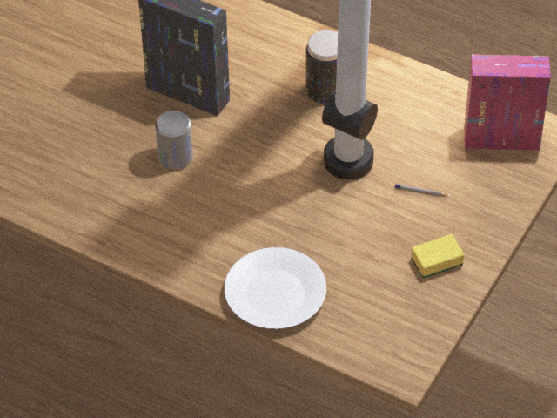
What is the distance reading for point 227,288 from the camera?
145.76 inches

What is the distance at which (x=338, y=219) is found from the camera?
3839 mm

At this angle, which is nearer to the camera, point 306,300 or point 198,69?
point 306,300

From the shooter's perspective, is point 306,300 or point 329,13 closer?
point 306,300

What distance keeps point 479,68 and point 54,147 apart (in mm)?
912

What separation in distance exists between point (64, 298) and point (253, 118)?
3.364 feet

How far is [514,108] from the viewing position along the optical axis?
3.860 meters

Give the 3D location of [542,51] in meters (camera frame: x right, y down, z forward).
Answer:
(0.755, -0.449, 5.366)

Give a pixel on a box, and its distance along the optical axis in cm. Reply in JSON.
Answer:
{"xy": [186, 51], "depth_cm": 392.1}

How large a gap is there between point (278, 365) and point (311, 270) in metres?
0.978

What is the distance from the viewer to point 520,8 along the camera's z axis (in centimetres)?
548.1

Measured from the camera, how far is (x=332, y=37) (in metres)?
3.969

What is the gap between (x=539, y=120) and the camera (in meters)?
3.885

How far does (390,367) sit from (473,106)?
606mm

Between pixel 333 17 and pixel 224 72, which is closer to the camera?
pixel 224 72

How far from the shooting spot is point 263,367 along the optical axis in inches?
183.82

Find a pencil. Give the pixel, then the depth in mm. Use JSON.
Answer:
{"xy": [420, 190], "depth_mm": 3879}

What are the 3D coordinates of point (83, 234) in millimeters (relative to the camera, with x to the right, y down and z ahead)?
(-396, 52, 3820)

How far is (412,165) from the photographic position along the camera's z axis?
393.1cm
